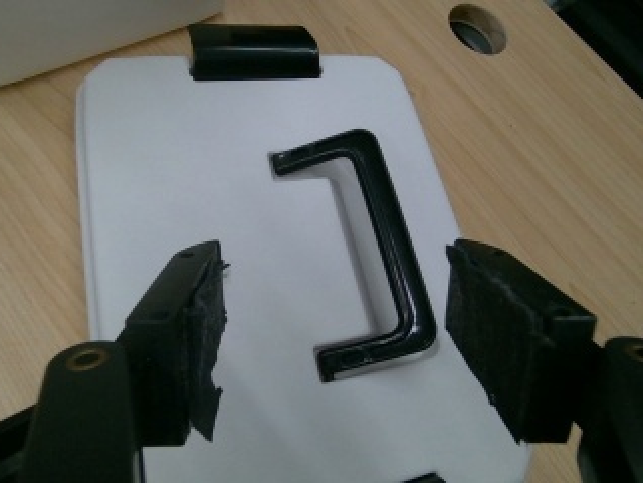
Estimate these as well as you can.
**Pixel (x=435, y=306) — depth?**
About 20.9 cm from the camera.

**Estimate the camera's range to the black latch clip @ (x=252, y=51).**
That's 22.2 cm.

**How far is the glossy black U-shaped handle @ (x=396, y=250) from where the picture was taken?**
Its depth is about 18.7 cm.

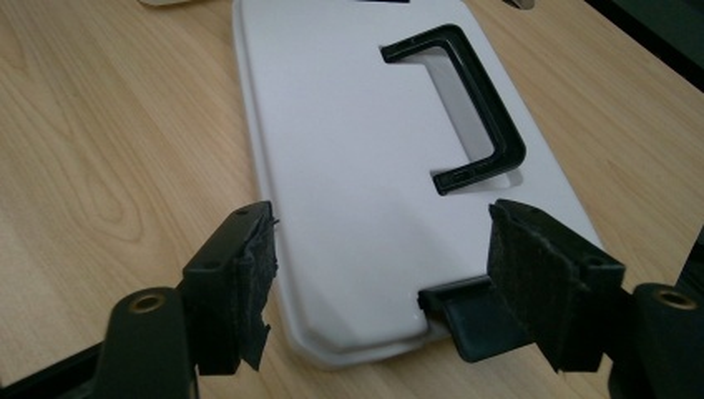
**The lid @ (x=364, y=157) — depth?**
About 18.9 cm from the camera.

**Estimate the camera's range to the handle @ (x=487, y=98).**
That's 20.3 cm.

**How far is the black latch @ (x=465, y=320) from where the picture was taken?**
Its depth is about 14.8 cm.

